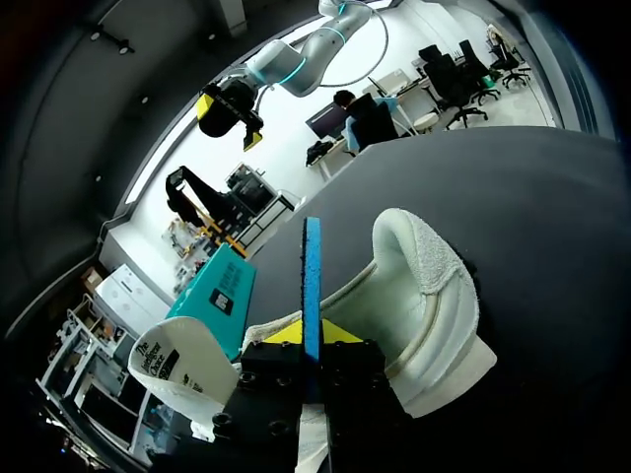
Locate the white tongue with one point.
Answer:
(181, 360)

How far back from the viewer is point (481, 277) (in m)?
0.134

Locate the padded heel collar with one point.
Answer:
(429, 287)

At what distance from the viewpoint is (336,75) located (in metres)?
2.505

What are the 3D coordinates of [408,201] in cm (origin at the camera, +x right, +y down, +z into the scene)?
(15.6, -6.5, 31.0)

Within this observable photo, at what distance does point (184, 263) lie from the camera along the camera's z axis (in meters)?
3.047

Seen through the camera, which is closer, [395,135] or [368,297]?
[368,297]

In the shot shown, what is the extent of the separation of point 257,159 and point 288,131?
602 millimetres

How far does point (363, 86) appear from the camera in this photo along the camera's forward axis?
2587mm

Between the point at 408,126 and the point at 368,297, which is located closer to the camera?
the point at 368,297

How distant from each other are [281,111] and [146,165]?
213.3cm

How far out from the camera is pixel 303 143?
2.791 m

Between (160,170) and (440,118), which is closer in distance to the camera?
(440,118)

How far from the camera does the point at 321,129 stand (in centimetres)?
264.6

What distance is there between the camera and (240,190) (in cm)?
249.1

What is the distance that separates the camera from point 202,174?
2.728 metres

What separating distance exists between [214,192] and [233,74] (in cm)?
197.3

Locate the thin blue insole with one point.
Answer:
(312,265)

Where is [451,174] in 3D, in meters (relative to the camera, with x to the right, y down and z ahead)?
(0.219, -0.106, 0.265)

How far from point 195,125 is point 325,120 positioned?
200.2 centimetres
